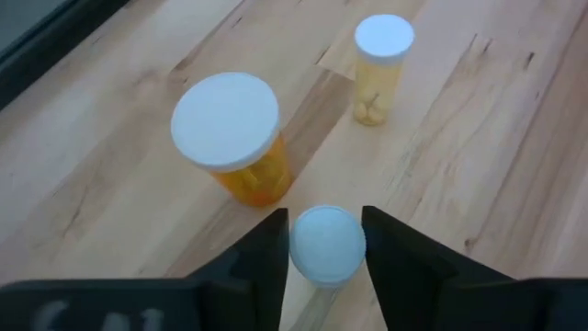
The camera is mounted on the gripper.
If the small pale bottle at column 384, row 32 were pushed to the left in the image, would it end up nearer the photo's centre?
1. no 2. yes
2
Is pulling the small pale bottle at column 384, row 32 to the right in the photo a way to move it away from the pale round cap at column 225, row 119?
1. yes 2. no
1
